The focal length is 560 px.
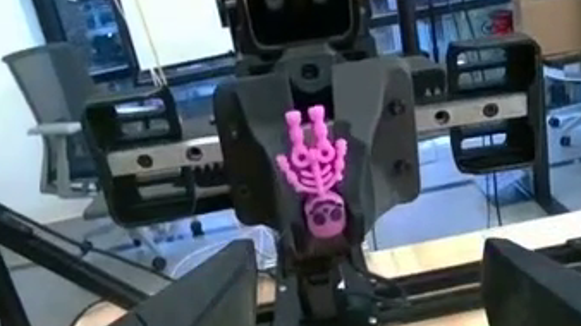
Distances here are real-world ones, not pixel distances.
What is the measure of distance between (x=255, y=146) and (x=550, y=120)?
3.608m

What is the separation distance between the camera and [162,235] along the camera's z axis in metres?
3.138

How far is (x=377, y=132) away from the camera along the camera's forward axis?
0.210 metres

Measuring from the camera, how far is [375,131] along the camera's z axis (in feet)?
0.686

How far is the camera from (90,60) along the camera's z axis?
139.48 inches

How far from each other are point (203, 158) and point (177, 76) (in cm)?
313.5

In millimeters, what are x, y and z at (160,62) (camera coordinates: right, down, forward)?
(-733, -573, 3218)

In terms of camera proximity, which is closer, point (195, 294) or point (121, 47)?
point (195, 294)

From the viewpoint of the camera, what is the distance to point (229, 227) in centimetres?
306.8

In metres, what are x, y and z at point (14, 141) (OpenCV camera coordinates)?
(-1.607, -0.126, 3.341)

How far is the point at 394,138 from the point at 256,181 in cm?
5.5

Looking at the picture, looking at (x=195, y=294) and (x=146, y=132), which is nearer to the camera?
(x=195, y=294)

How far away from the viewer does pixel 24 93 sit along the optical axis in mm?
2635

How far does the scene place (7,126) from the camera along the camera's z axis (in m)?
3.311

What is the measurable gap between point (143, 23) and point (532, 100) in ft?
10.357

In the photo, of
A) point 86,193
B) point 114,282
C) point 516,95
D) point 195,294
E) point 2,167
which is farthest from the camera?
point 2,167

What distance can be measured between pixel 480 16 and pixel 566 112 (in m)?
0.813

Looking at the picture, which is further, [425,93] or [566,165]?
[566,165]

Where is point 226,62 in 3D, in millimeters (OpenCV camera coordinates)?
(-369, -586, 3273)

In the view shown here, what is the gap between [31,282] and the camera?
9.057 feet

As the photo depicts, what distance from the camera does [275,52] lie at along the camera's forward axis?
9.32 inches

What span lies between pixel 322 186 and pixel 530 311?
7.4cm

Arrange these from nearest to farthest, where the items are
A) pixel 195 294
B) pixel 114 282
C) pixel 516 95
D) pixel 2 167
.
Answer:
pixel 195 294 < pixel 516 95 < pixel 114 282 < pixel 2 167
